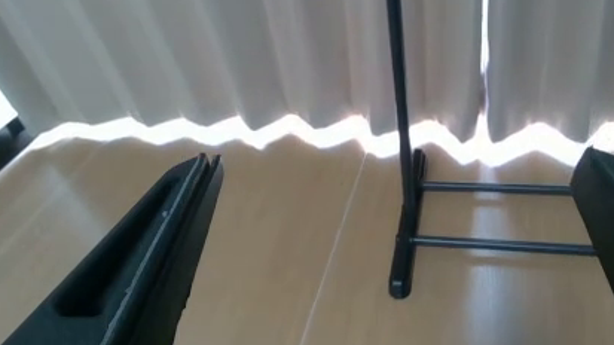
The depth gap between the spot at pixel (525, 5) and the farther spot at pixel (127, 107) is 57.9 centimeters.
Judging by eye, the spot at pixel (81, 220) is 130.4 centimeters from the camera.
Of the pair the spot at pixel (5, 40) and the spot at pixel (241, 323), the one farther out is the spot at pixel (5, 40).
